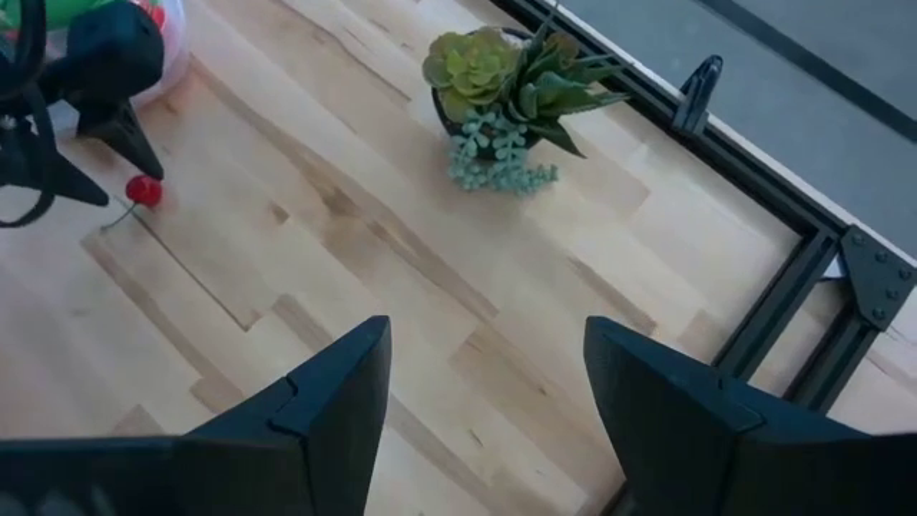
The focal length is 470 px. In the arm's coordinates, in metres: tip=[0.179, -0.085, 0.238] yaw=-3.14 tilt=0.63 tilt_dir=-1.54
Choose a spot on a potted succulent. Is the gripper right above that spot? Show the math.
Potted succulent: pixel (510, 79)
Spot straight below the gripper: (477, 374)
Offset right in the image ≈ 0.022 m
Offset up in the image ≈ 0.191 m
Image right, in the arm's axes = (cos(yaw), sin(yaw)) = (cos(-3.14), sin(-3.14)) = (-1.000, -0.002)
Image up, in the arm's axes = (-sin(yaw), cos(yaw)) = (0.002, -1.000)
Move = offset right × image right + offset up × image up = 0.022 × (-1.000, -0.002) + 0.191 × (0.002, -1.000) = (-0.022, -0.191) m
Target = tip + move = (0.179, -0.085) + (-0.022, -0.191) = (0.157, -0.276) m
Length of the move = √((-0.022)² + (-0.191)²) = 0.192 m
Lined up (within 0.02 m)? 0.192 ≥ 0.02, so no
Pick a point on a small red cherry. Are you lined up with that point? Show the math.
Small red cherry: pixel (145, 188)
Spot straight below the gripper: (477, 374)
Offset right in the image ≈ -0.260 m
Offset up in the image ≈ 0.139 m
Image right, in the arm's axes = (cos(yaw), sin(yaw)) = (cos(-3.14), sin(-3.14)) = (-1.000, -0.002)
Image up, in the arm's axes = (-sin(yaw), cos(yaw)) = (0.002, -1.000)
Move = offset right × image right + offset up × image up = -0.260 × (-1.000, -0.002) + 0.139 × (0.002, -1.000) = (0.260, -0.138) m
Target = tip + move = (0.179, -0.085) + (0.260, -0.138) = (0.439, -0.223) m
Length of the move = √(0.260² + (-0.138)²) = 0.294 m
Lined up (within 0.02 m)? 0.294 ≥ 0.02, so no
